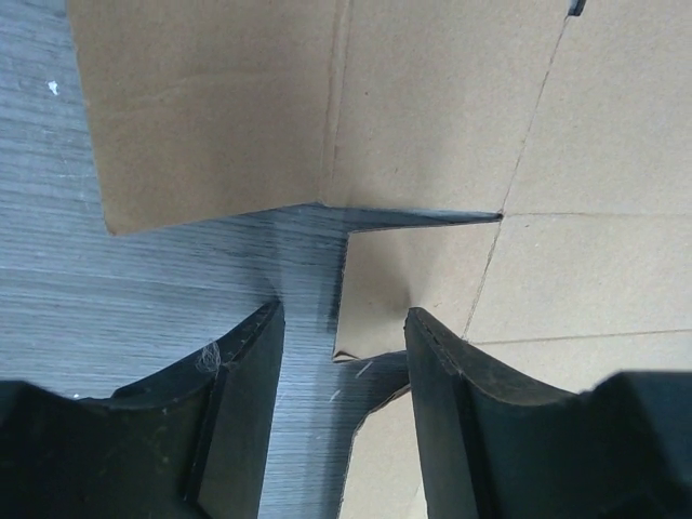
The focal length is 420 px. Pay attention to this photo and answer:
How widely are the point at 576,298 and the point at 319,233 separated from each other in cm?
11.6

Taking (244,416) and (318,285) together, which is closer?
(244,416)

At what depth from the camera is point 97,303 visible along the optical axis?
13.5 cm

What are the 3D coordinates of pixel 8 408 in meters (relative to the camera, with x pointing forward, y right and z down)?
(0.035, -0.028, 0.012)

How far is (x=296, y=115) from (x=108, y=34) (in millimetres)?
48

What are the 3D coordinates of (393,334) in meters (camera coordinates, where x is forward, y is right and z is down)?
(0.168, 0.018, 0.029)

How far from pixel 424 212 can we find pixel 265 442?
87 mm

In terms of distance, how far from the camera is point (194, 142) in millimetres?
115

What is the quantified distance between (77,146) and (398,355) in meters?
0.13

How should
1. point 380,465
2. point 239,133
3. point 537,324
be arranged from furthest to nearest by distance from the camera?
point 380,465, point 537,324, point 239,133

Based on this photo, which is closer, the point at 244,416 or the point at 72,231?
the point at 244,416

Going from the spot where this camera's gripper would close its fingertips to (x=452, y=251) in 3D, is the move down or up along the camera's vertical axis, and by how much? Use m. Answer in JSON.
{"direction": "up", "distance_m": 0.021}

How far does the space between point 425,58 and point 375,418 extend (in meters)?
0.14

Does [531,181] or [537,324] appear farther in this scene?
[537,324]

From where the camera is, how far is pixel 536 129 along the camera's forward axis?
13.3 cm

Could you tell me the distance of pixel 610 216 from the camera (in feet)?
0.52

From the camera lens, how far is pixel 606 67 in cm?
12.6

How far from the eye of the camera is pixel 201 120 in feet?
0.37

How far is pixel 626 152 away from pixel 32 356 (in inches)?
8.40

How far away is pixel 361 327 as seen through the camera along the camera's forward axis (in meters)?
0.16

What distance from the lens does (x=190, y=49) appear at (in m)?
0.10

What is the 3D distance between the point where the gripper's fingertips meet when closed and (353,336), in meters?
0.02

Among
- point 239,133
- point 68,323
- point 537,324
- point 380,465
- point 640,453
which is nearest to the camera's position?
point 640,453

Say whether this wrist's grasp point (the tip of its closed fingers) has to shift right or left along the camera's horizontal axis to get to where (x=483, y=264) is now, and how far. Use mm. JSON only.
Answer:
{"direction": "right", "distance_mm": 53}

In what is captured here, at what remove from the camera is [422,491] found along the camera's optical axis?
230 mm

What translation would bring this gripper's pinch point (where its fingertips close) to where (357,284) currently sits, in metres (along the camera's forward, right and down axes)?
(0.002, 0.006, -0.009)

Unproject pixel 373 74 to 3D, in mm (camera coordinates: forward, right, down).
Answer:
(115, 7, -51)
